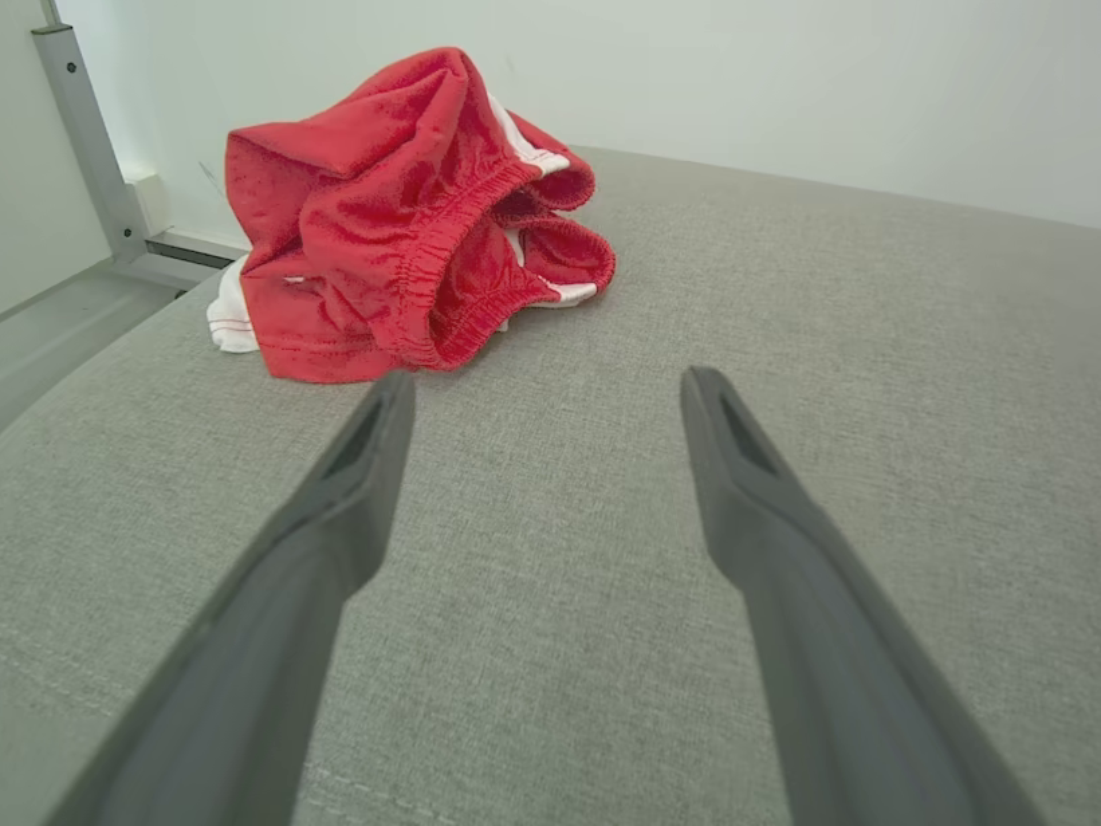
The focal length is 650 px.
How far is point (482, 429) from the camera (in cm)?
25.7
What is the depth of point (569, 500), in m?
0.233
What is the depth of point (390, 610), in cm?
20.9
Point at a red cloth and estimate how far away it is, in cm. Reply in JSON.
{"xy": [381, 187], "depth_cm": 24.5}
